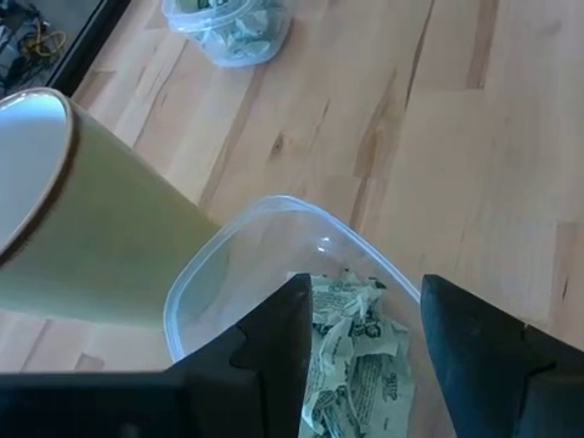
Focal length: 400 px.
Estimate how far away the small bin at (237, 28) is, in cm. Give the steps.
Physical size: about 7.7 cm
Opposite edges: (183, 33), (286, 33)
Apparent size = 286 - 183 = 103 px
Distance from the camera = focal length * physical size / apparent size = 400 * 7.7 / 103 = 29.9 cm
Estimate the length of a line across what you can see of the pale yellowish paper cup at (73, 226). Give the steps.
Physical size: about 8.7 cm
Opposite edges: (63, 317), (87, 115)
Apparent size = sqrt((87 - 63)^2 + (317 - 115)^2) = 203 px
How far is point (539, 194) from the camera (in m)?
0.192
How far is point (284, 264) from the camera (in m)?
0.227
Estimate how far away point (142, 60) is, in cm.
38.2
